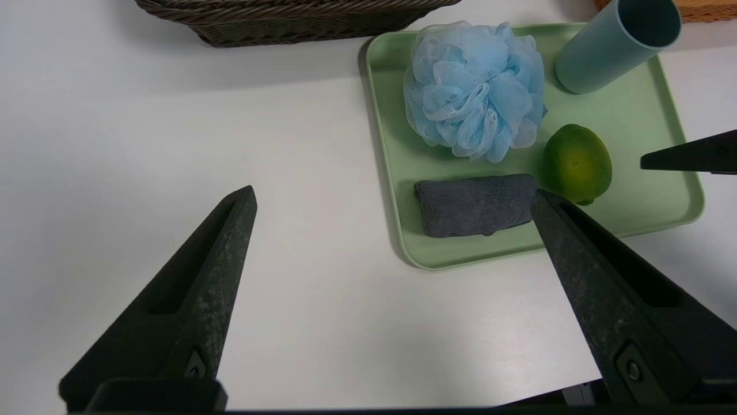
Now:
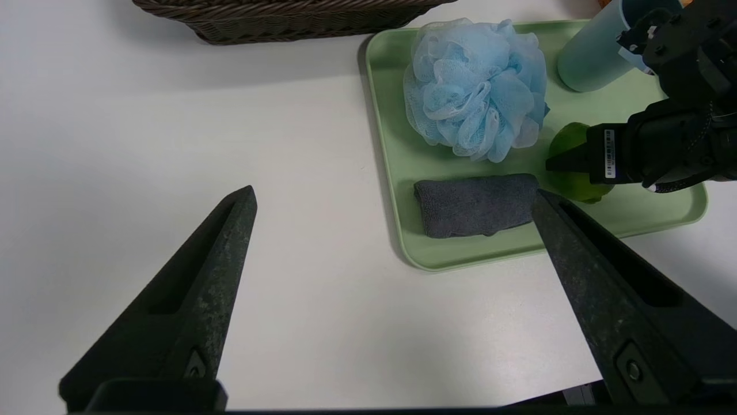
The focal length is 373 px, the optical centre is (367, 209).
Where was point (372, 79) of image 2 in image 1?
[372, 81]
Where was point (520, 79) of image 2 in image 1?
[518, 80]
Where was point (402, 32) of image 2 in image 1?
[401, 35]
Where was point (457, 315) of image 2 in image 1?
[457, 314]
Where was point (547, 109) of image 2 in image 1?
[545, 110]
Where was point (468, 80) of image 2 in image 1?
[467, 81]
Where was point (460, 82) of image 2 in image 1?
[459, 84]
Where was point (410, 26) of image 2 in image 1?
[409, 29]
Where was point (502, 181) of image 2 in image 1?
[501, 181]
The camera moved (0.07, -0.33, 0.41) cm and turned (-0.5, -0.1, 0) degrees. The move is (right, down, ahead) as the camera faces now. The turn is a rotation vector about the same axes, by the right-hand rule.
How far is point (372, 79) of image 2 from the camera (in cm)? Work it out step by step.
Match in image 1: (372, 81)
Lens distortion: small
Without the rotation = (372, 81) rotated by (0.5, 0.1, 0) degrees = (373, 77)
Disparity in y = 77 − 79 = -2 px, too small to triangulate
Estimated depth ≈ 39.5 cm
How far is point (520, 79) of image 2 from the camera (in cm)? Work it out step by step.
Match in image 1: (518, 80)
Lens distortion: small
Without the rotation = (518, 80) rotated by (0.5, 0.1, 0) degrees = (519, 76)
Disparity in y = 76 − 79 = -3 px, too small to triangulate
Estimated depth ≈ 31.0 cm
